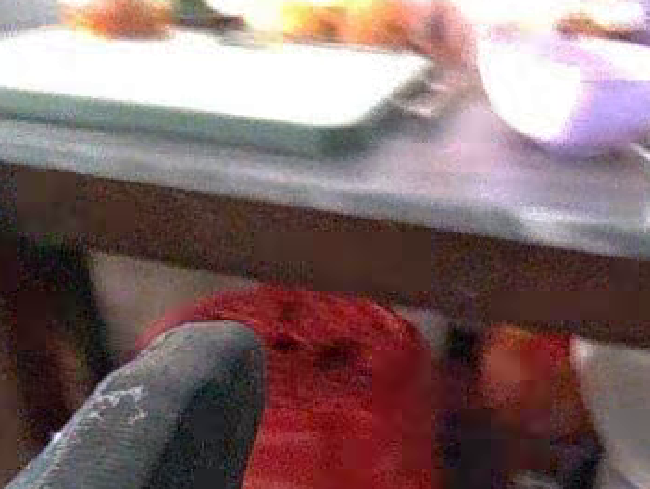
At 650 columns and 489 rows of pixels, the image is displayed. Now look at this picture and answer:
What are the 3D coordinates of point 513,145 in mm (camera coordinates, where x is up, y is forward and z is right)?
(72, 546, 138)

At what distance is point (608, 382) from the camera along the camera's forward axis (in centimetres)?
96.0

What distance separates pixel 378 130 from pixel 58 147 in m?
0.217

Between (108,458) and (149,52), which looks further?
(149,52)

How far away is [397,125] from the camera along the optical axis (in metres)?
0.584

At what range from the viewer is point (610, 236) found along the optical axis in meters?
0.405

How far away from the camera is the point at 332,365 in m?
0.748

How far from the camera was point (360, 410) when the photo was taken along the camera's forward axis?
0.669 m

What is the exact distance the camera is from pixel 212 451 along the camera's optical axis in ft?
0.262

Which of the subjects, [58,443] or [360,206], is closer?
[58,443]

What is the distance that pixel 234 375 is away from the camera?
0.091 meters

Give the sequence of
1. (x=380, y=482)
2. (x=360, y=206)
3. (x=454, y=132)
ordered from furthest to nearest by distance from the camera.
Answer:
(x=380, y=482), (x=454, y=132), (x=360, y=206)

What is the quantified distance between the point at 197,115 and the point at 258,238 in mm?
97

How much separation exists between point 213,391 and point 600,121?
1.472ft

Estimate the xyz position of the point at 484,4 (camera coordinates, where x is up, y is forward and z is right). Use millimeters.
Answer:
(247, 791, 166)

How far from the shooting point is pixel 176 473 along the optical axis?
0.071 m

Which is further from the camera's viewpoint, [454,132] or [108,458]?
[454,132]

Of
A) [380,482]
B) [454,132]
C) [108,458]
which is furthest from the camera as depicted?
[380,482]

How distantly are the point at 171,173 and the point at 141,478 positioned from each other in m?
0.451

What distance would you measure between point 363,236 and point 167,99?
187 millimetres

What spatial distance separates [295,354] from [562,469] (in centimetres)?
46.9

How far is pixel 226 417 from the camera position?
86 mm

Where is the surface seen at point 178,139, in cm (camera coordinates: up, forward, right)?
(7.0, 54.2, -9.7)
